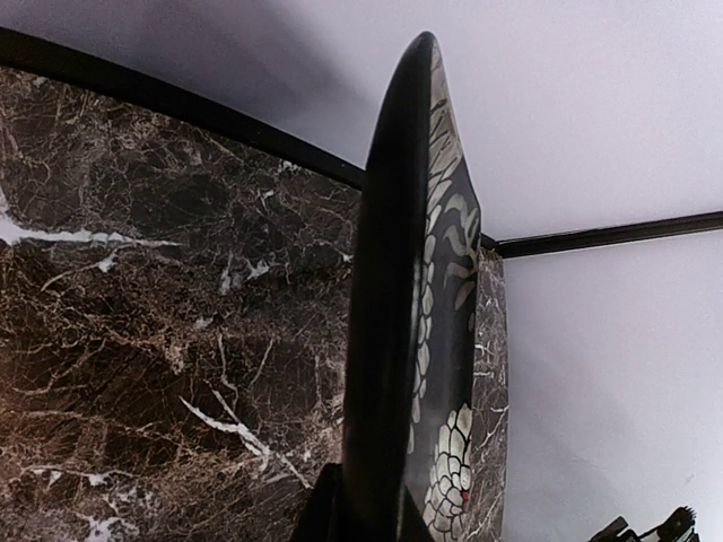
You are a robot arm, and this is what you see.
1. What's nearer the camera in this picture, pixel (549, 87) or pixel (479, 168)?
Pixel (549, 87)
2. Pixel (197, 311) — depth?
21.3 cm
3. What's the length of the vector from pixel (168, 364) to pixel (632, 213)?
70.5 cm
